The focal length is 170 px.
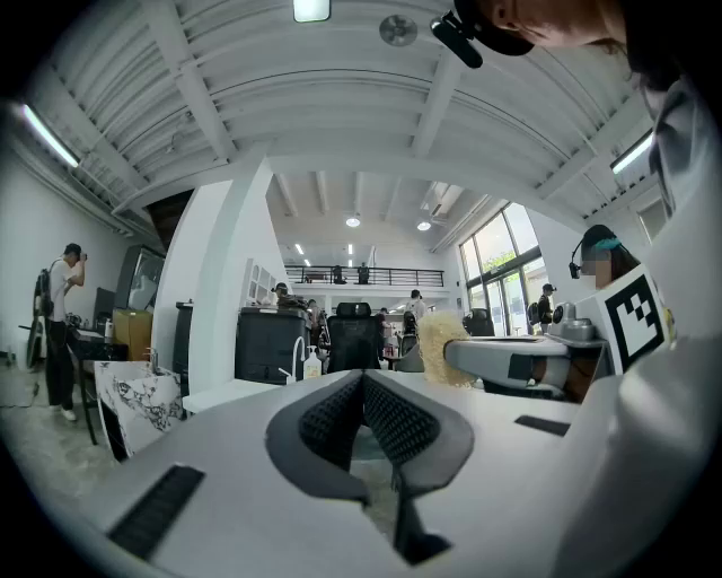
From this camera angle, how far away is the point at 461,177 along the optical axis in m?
1.311

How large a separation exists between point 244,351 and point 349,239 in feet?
9.419

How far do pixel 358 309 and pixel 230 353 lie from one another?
1.023 m

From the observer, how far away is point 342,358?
1.348 metres

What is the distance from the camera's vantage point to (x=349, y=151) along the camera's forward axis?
1211 millimetres

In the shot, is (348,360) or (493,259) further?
(493,259)

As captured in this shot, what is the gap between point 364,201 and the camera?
9.684ft

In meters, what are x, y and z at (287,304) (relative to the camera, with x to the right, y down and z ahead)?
(-0.604, 0.133, 1.330)

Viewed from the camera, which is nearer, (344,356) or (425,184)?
(344,356)

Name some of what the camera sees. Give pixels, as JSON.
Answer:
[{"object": "sponge", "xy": [436, 344]}]

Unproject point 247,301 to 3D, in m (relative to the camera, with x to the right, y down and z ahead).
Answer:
(-1.546, 0.190, 2.076)

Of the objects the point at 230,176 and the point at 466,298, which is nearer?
the point at 230,176

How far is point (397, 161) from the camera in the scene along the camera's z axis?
4.172 feet

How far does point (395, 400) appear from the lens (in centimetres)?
7.4

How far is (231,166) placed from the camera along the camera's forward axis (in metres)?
1.170

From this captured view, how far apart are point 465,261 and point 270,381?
3.949 metres

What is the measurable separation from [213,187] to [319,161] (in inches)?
50.69

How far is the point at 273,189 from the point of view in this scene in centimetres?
243.0
